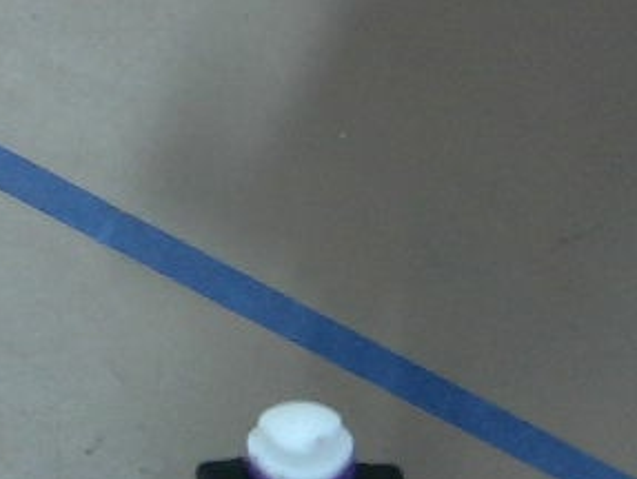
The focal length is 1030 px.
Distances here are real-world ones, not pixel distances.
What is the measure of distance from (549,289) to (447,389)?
3.5cm

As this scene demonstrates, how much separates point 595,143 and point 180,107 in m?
0.10

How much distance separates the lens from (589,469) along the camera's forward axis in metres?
0.28

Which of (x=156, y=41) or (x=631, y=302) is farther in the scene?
(x=631, y=302)

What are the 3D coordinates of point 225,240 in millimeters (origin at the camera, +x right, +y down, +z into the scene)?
(-23, 0, 250)

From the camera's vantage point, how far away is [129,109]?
0.784 ft

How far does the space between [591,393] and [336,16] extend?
0.377ft

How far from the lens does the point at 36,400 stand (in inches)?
10.20

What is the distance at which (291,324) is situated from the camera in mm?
258

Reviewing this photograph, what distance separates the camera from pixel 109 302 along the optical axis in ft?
0.83

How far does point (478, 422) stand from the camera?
0.27 metres

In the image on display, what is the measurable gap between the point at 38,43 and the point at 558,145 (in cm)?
12.5

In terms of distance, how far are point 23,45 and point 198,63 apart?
4.1cm

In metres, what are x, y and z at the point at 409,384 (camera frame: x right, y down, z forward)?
(0.022, 0.036, 0.265)

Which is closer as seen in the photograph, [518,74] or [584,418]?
[518,74]

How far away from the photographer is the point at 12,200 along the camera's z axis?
0.24 metres

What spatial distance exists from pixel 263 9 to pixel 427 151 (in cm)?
5.2

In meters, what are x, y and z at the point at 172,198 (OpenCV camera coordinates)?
(-0.035, -0.010, 0.246)

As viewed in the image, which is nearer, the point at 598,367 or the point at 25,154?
the point at 25,154

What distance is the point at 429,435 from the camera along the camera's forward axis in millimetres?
270

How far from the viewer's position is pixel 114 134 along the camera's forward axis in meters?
0.24
